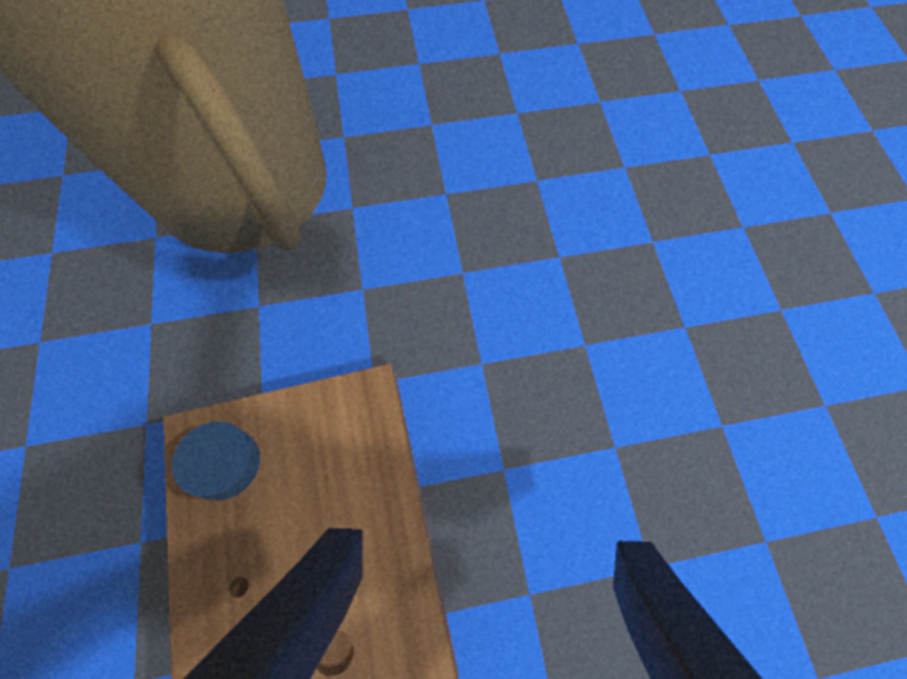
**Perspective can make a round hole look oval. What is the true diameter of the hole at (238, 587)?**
About 0.006 meters.

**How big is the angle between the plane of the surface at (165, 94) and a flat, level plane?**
About 88 degrees.

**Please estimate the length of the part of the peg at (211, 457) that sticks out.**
About 0.009 meters.

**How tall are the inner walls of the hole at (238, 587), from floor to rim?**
About 0.006 meters.

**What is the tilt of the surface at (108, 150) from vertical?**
About 3 degrees.

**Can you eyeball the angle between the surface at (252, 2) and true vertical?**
About 2 degrees.

